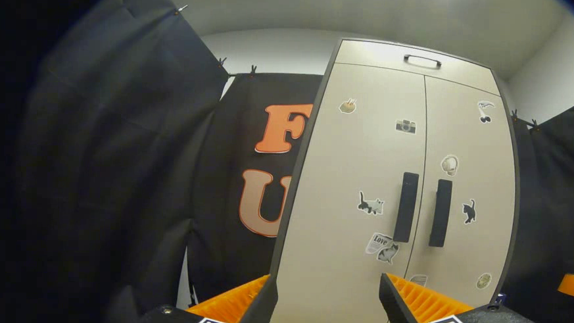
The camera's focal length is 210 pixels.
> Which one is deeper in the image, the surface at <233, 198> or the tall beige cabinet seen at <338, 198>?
The farther one is the surface at <233, 198>.
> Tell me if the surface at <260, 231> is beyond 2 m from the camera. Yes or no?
No
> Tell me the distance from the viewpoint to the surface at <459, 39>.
Roughly 104 cm.
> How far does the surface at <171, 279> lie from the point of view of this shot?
The surface at <171, 279> sits about 68 cm away.
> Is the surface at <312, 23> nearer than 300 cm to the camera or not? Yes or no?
Yes
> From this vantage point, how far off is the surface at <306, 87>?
Close to 104 cm.
